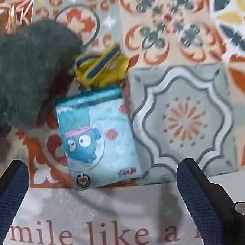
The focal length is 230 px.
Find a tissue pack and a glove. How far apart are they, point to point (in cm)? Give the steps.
Tissue pack: pixel (98, 135), depth ≈ 16.3 cm
Glove: pixel (13, 75), depth ≈ 15.6 cm
Difference in the image plane ≈ 7.5 cm
Depth difference = 16.3 - 15.6 = 0.7 cm
Total distance = √(difference in the image plane² + depth difference²) = √(7.5² + 0.7²) = 7.5 cm
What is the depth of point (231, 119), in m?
0.180
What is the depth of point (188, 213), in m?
0.168
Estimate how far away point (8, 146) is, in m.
0.199
